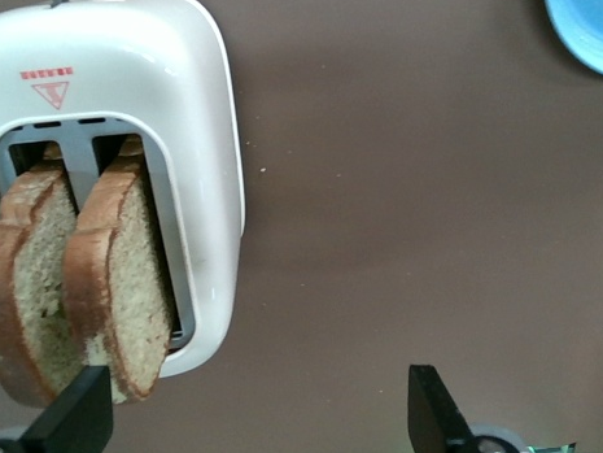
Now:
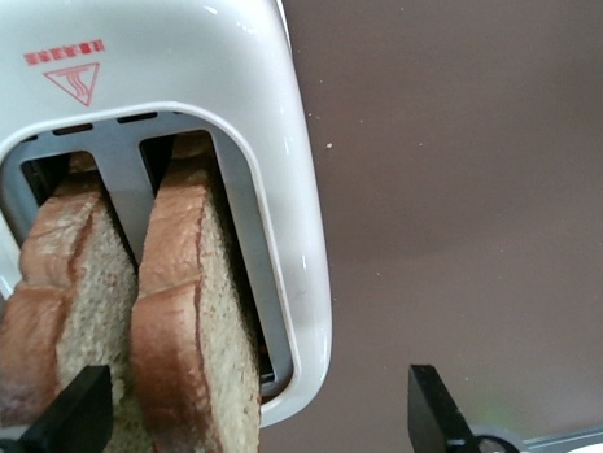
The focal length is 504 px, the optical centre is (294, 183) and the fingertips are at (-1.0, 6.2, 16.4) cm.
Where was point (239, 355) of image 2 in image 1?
[150, 301]
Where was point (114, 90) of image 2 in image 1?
[77, 100]
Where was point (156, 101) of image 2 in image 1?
[105, 111]
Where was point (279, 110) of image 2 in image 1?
[191, 126]
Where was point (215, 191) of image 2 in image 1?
[144, 179]
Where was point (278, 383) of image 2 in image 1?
[184, 338]
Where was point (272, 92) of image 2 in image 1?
[185, 112]
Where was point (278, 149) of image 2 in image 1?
[189, 152]
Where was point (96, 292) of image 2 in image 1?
[48, 236]
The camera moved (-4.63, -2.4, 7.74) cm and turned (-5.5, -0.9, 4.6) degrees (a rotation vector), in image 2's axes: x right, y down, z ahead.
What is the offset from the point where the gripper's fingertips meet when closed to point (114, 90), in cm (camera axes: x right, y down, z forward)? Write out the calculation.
In image 1: (77, 100)
Lens distortion: small
With the camera's turn undone = (77, 100) rotated by (5.5, 0.9, -4.6) degrees = (74, 68)
Parallax in x = 74 - 114 = -40 px
Pixels from centre = 74 - 294 = -220 px
Depth = (focal length × move right - pixels from centre × move ahead) / parallax = (504 × (-4.63) - (-220) × 7.74) / (-40) = (-2333.52 - (-1702.8)) / (-40) = -630.72 / (-40) = 15.8 cm
Right of the camera = (x - centre x) × depth / focal length = (114 - 294) × 15.8 / 504 = -5.6 cm
Down from the camera = (y - centre y) × depth / focal length = (90 - 183) × 15.8 / 504 = -2.9 cm
From the fingertips = (right, down, depth) - fingertips = (-5.6, -2.9, 15.8) - (-1.0, 6.2, 16.4) = (-4.6, -9.1, -0.6) cm
Would closing now pinch that exact spot? no
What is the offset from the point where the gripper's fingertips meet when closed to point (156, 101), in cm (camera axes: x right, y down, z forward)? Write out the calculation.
In image 1: (105, 111)
Lens distortion: small
With the camera's turn undone = (105, 111) rotated by (5.5, 0.9, -4.6) degrees = (104, 77)
Parallax in x = 104 - 156 = -52 px
Pixels from centre = 104 - 294 = -190 px
Depth = (focal length × move right - pixels from centre × move ahead) / parallax = (504 × (-4.63) - (-190) × 7.74) / (-52) = (-2333.52 - (-1470.6)) / (-52) = -862.92 / (-52) = 16.6 cm
Right of the camera = (x - centre x) × depth / focal length = (156 - 294) × 16.6 / 504 = -4.5 cm
Down from the camera = (y - centre y) × depth / focal length = (101 - 183) × 16.6 / 504 = -2.7 cm
From the fingertips = (right, down, depth) - fingertips = (-4.5, -2.7, 16.6) - (-1.0, 6.2, 16.4) = (-3.5, -8.9, 0.2) cm
Would closing now pinch that exact spot? no
